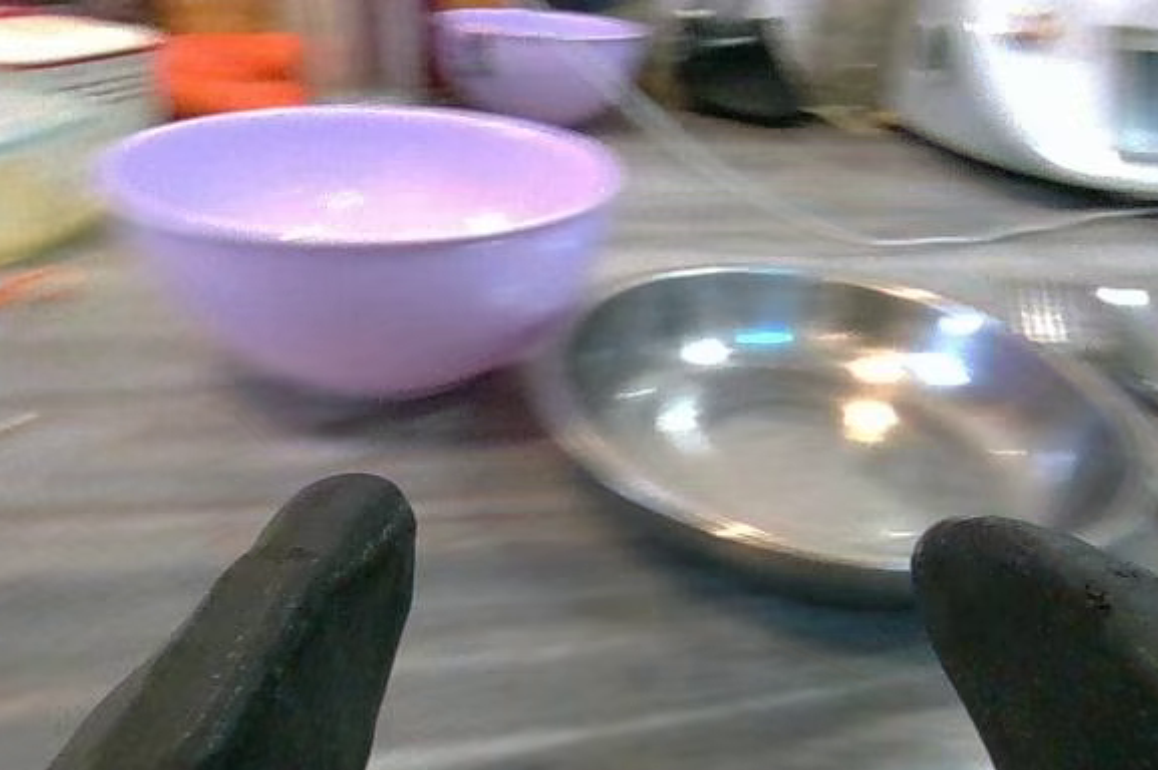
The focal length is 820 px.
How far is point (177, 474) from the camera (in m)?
0.214
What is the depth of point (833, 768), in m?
0.157
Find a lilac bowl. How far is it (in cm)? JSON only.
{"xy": [502, 65], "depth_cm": 52.0}
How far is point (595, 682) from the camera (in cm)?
16.9
